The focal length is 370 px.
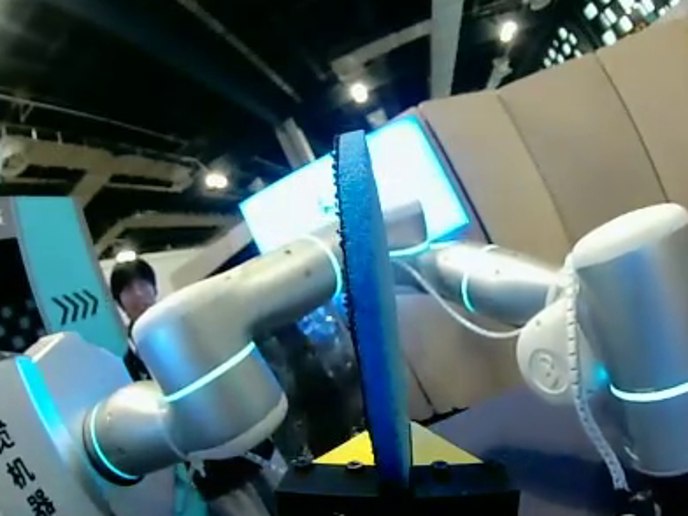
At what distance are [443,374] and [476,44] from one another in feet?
15.447

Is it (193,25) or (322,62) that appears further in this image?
(322,62)

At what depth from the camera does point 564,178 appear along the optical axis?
2.030m

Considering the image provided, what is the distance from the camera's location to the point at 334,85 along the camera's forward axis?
4.855 metres

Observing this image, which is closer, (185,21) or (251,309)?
(251,309)

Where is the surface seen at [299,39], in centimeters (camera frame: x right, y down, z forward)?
(-63.4, -267.3, 395.1)

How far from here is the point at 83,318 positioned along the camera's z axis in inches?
78.96

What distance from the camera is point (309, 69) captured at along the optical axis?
14.795 ft

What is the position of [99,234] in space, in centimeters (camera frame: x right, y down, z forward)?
(-338.2, -39.4, 426.2)

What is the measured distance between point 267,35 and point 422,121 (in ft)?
9.541

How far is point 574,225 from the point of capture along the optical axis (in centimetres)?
204.4

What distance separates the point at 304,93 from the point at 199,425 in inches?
205.42

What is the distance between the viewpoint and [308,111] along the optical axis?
4925 mm

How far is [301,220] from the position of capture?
191.3 cm

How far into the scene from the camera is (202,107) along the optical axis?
4.237m

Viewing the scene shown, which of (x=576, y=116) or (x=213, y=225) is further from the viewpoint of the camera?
(x=213, y=225)

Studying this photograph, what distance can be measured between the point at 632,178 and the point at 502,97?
1030 mm
